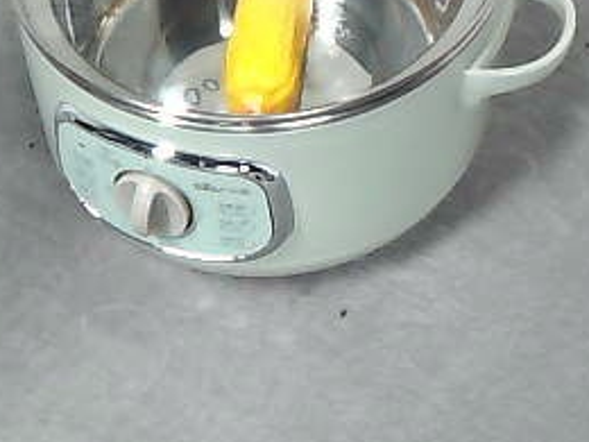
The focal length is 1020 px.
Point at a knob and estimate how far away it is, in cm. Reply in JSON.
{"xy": [157, 207], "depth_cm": 48.3}
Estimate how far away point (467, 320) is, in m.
0.536
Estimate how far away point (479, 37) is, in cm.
45.7
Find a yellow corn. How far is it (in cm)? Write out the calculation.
Location: (268, 41)
Edge pixels: (235, 18), (309, 29)
Span in the image = sqrt((309 - 235)^2 + (29 - 18)^2) = 75 px
Physical span ≈ 3.9 cm
Depth = focal length * physical span / span in the image = 1020 * 3.9 / 75 = 53.0 cm
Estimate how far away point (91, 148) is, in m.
0.483
